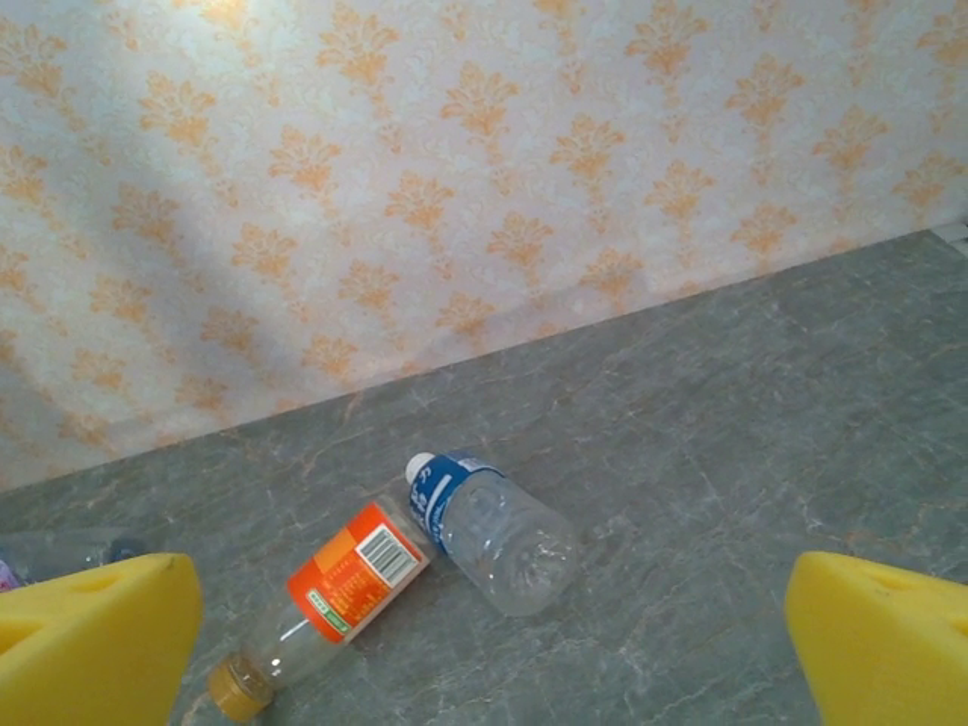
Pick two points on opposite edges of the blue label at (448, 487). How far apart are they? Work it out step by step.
True size ≈ 5.7 cm
Edges: (421, 526), (471, 457)
Size in pixels = sqrt((471 - 421)^2 + (526 - 457)^2) = 85 px
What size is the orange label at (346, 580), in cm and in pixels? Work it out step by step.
True size ≈ 7.5 cm
Edges: (307, 617), (399, 531)
Size in pixels = sqrt((399 - 307)^2 + (617 - 531)^2) = 126 px
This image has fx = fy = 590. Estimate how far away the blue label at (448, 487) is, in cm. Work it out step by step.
Distance = focal length * true size / size in pixels = 590 * 5.7 / 85 = 39.6 cm
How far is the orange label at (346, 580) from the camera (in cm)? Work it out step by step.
Distance = focal length * true size / size in pixels = 590 * 7.5 / 126 = 35.1 cm
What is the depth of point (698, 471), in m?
0.417
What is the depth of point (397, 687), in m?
0.370
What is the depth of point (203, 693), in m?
0.405
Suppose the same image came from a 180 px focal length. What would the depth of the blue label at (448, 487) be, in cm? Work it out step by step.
Distance = focal length * true size / size in pixels = 180 * 5.7 / 85 = 12.1 cm
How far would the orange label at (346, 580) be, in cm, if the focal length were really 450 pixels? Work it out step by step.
Distance = focal length * true size / size in pixels = 450 * 7.5 / 126 = 26.8 cm
